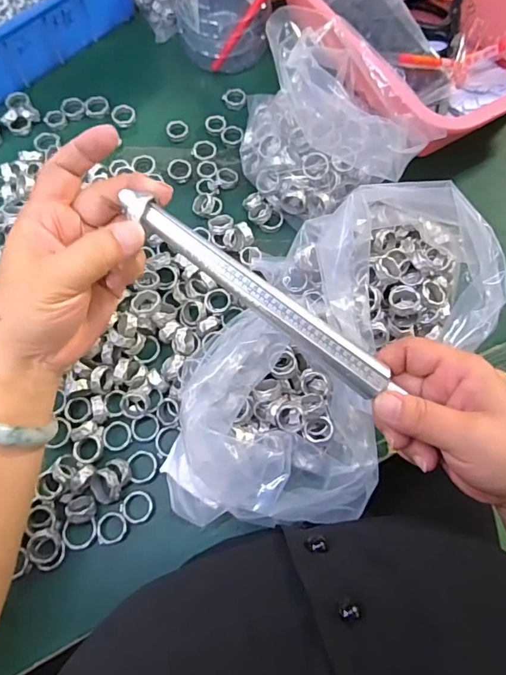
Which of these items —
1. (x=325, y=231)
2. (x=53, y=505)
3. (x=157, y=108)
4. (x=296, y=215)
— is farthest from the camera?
(x=157, y=108)

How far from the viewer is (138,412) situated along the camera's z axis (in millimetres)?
368

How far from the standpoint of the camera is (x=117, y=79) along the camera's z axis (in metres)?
0.482

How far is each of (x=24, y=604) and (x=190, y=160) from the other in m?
0.383

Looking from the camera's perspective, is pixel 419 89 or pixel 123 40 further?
pixel 123 40

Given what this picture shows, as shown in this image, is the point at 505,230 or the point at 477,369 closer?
the point at 477,369

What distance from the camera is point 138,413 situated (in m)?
0.367

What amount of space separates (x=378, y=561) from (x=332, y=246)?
184 millimetres

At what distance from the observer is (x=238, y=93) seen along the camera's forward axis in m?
0.474

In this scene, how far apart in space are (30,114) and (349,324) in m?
0.390

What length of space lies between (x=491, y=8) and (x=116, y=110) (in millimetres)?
404

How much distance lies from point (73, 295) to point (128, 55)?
1.273 feet

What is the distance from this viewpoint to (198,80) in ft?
1.599

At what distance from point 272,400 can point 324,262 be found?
10.4 centimetres

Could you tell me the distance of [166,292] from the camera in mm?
401

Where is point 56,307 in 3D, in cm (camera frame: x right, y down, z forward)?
(-9.9, -1.6, 23.9)

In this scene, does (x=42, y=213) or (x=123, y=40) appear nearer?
(x=42, y=213)

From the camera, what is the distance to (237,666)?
0.192 meters

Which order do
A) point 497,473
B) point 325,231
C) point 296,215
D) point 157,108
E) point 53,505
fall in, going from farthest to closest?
point 157,108, point 296,215, point 53,505, point 325,231, point 497,473

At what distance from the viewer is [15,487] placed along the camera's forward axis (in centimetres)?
27.5

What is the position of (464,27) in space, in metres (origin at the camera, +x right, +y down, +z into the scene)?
(0.230, -0.338, 0.475)

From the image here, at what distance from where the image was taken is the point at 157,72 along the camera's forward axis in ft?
1.599

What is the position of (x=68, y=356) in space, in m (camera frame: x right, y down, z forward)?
(-0.106, 0.010, 0.273)
